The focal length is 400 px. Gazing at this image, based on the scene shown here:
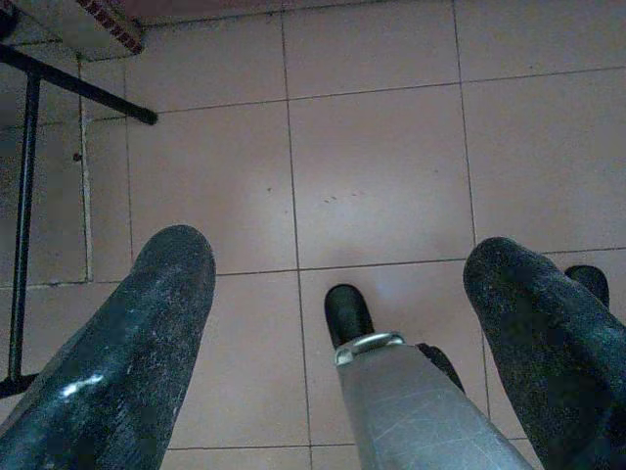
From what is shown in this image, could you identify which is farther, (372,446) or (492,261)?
(372,446)

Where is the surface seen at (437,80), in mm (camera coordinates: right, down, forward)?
(200, -255, 645)

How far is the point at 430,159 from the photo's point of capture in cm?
64.3

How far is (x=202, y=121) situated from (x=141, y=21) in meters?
0.19

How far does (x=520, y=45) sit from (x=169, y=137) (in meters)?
0.60

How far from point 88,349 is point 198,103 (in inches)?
26.83

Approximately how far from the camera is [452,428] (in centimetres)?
16.1

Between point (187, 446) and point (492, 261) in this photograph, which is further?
point (187, 446)

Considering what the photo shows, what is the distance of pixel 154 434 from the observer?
0.07m

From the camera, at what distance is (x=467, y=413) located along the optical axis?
0.556 ft

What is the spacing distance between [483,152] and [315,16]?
36.2 cm

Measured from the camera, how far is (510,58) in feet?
2.09

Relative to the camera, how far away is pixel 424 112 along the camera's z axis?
64.6cm

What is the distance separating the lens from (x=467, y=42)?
2.111 feet

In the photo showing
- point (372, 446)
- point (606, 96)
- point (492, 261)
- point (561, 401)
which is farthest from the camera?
point (606, 96)

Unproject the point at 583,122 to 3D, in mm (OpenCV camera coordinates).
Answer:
(430, -182, 626)

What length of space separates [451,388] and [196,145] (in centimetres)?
59.5

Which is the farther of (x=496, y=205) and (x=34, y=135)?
(x=496, y=205)

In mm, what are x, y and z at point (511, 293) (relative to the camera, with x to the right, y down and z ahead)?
(41, 12, 82)

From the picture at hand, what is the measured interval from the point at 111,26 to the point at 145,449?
0.70 m

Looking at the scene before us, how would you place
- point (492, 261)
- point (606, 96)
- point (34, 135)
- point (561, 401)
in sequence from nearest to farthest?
point (561, 401) < point (492, 261) < point (34, 135) < point (606, 96)

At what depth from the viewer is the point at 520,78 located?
0.64 m

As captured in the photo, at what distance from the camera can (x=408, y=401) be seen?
18.7 centimetres
